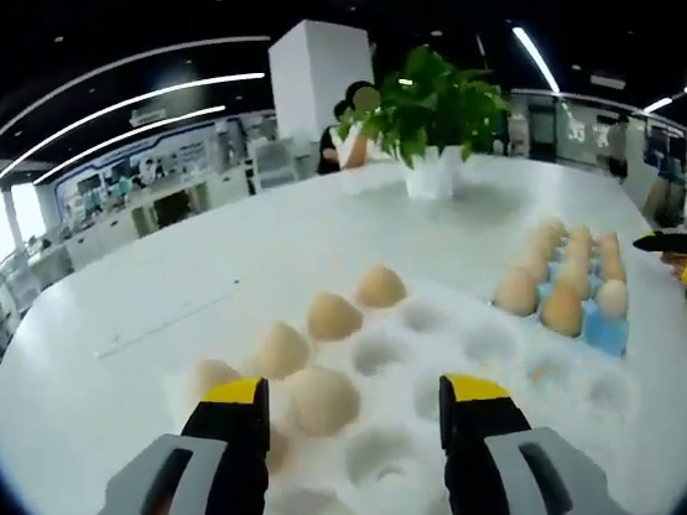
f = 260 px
Let me know whether the spot at pixel [402, 406] is farther from the camera than 6 centimetres.
1) Yes
2) No
1) Yes

Let me know whether the spot at pixel [545, 327] is farther from the camera than 29 centimetres.
1) Yes
2) No
2) No

Let me know whether the spot at pixel [449, 415] is farther from the camera than 3.5 centimetres.
1) No
2) Yes
2) Yes

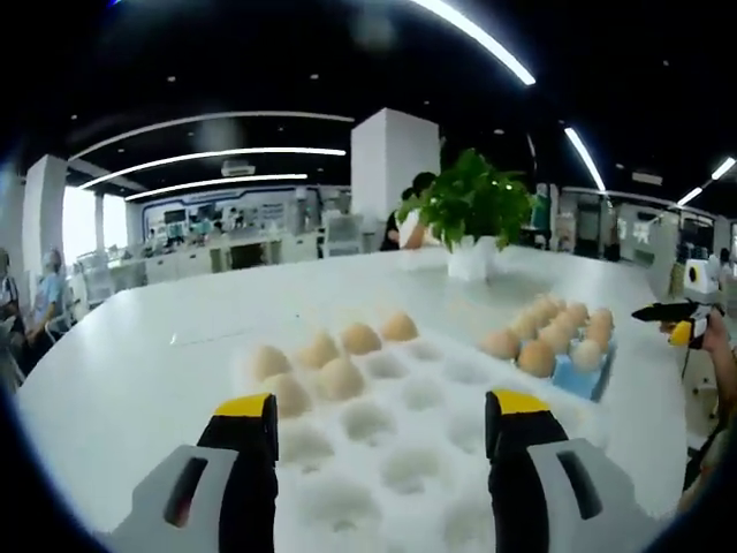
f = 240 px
Let me know whether the spot at pixel [424, 474] is farther from the camera than 20 centimetres.
1) Yes
2) No
2) No

Let me know whether the spot at pixel [187, 207] is farther from the camera than 240 centimetres.
1) Yes
2) No
1) Yes

Let me know whether the spot at pixel [303, 148] is farther from the camera than 900 centimetres.
1) Yes
2) No
2) No

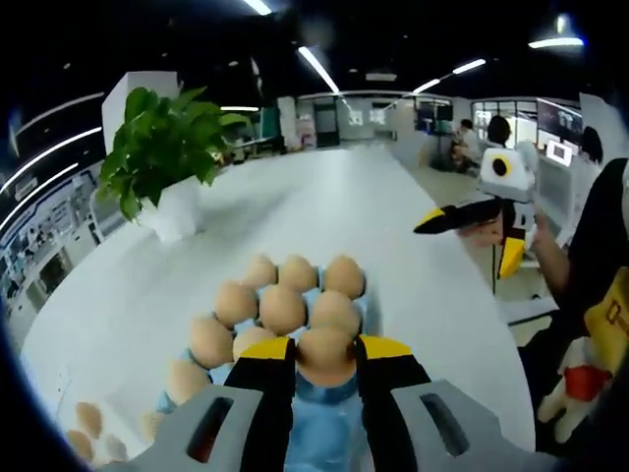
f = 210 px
Let me know whether the spot at pixel [162, 180] is farther from the camera than 20 centimetres.
1) Yes
2) No
1) Yes

Let me know whether the spot at pixel [221, 147] is farther from the camera than 50 centimetres.
1) No
2) Yes
1) No

Let me know whether the spot at pixel [322, 99] is farther from the camera than 290 centimetres.
1) No
2) Yes
2) Yes

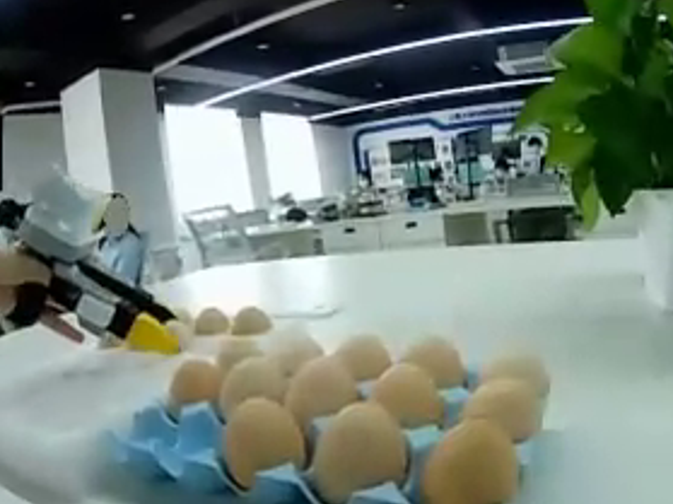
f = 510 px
Let me know whether the spot at pixel [662, 114] is farther from the camera than 21 centimetres.
1) No
2) Yes
2) Yes

Let me know whether the spot at pixel [418, 244] is farther from the camera than 150 centimetres.
1) Yes
2) No
1) Yes

Let me know whether the spot at pixel [563, 355] is farther from the camera than 80 centimetres.
1) Yes
2) No
2) No

